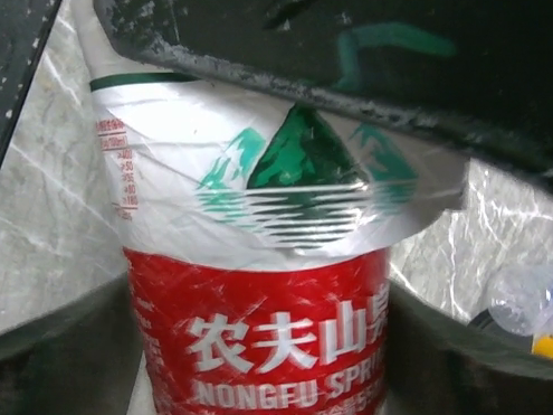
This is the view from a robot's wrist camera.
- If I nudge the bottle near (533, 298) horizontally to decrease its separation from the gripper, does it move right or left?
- left
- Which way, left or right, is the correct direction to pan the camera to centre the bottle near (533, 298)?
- right
